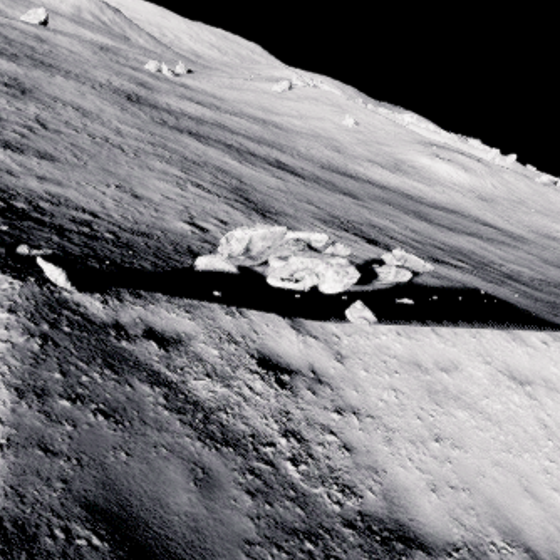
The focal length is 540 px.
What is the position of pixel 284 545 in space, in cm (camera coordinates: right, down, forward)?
(4, 209, 414)

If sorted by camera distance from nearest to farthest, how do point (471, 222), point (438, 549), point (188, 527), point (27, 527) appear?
point (27, 527), point (188, 527), point (438, 549), point (471, 222)

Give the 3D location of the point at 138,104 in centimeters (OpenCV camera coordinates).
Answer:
(-1740, -2169, 6884)

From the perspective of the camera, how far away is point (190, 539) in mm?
3735

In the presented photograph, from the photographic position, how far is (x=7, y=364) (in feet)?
14.4

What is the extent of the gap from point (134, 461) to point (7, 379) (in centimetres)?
117

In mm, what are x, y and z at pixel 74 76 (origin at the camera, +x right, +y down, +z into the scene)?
(-26851, -26761, 73686)

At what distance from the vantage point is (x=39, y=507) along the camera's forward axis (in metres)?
3.37

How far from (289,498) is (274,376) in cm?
164

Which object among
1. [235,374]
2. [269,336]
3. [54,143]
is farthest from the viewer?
[54,143]

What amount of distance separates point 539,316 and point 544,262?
3352cm

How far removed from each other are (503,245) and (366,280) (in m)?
56.8

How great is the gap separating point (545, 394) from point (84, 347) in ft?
21.6

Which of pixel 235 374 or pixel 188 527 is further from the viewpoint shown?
pixel 235 374

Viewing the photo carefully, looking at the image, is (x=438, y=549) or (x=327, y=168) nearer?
(x=438, y=549)

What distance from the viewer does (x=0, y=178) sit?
86.0 feet

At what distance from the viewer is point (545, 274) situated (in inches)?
2126

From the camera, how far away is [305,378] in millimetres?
6306

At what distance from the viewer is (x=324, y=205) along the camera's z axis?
4810cm

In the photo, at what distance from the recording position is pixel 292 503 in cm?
465

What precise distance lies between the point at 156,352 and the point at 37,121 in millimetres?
40457

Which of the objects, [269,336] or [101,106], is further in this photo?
[101,106]

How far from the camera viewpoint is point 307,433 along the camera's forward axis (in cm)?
556
